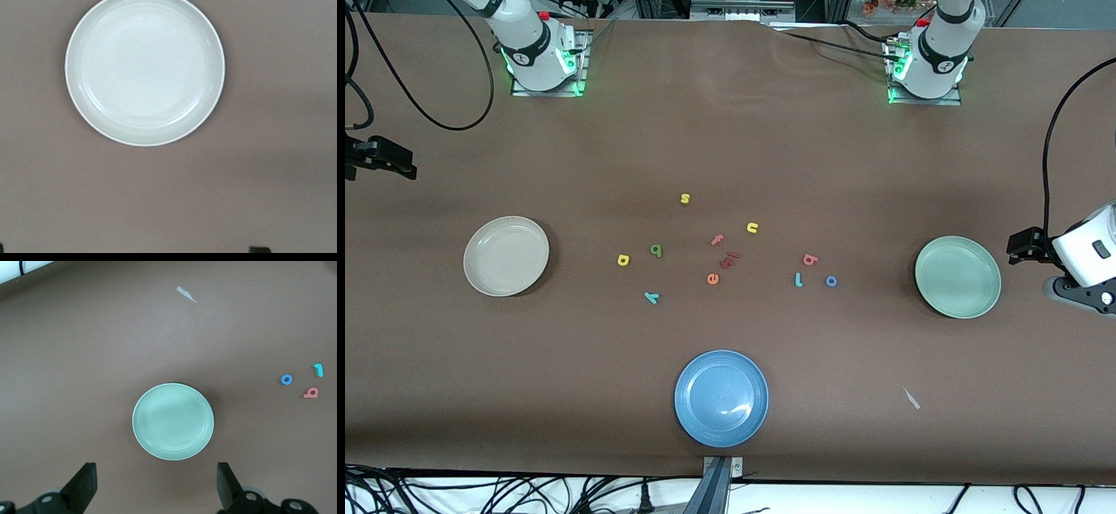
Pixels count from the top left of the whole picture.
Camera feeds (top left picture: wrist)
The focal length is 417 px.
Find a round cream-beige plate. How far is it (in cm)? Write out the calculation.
Location: (144, 67)
Endpoints: (65, 68), (226, 68)
Apparent size = 226 - 65 = 161 px
True size ~ 20.0 cm
Distance = focal length * true size / apparent size = 417 * 20.0 / 161 = 51.8 cm
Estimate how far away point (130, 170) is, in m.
0.575
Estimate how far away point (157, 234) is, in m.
0.600
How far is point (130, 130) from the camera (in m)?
0.549
